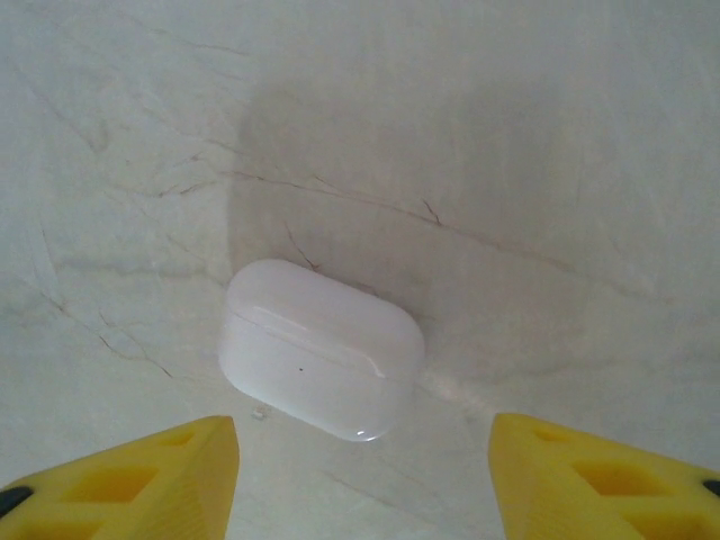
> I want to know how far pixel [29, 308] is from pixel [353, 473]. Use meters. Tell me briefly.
My estimate is 0.14 metres.
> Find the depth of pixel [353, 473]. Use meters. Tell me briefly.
About 0.15 metres.
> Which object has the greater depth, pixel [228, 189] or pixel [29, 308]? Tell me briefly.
The farther one is pixel [29, 308].
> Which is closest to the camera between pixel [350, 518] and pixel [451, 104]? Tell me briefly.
Closer: pixel [451, 104]
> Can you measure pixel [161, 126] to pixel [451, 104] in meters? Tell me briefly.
0.09 metres
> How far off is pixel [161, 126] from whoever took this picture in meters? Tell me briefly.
Pixel [161, 126] sits about 0.13 metres away.
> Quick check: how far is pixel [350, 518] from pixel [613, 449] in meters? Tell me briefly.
approx 0.12 metres
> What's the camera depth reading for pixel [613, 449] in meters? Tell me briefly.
Depth: 0.07 metres.
